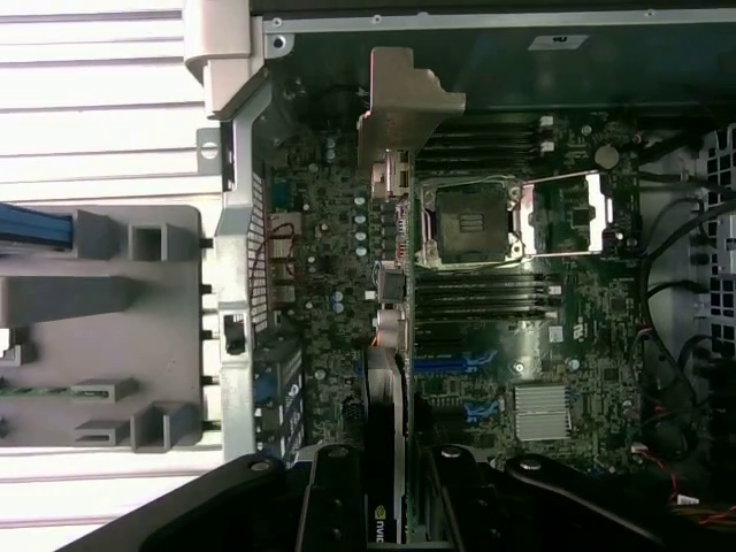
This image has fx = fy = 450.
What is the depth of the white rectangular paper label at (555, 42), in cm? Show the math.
Physical size ~ 3.0 cm
Edge pixels: (533, 42), (583, 42)
Size in pixels = 583 - 533 = 50 px
Depth = focal length * physical size / size in pixels = 450 * 3.0 / 50 = 27.0 cm
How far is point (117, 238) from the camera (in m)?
0.388
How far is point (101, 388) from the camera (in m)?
0.363
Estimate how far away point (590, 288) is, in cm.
37.6
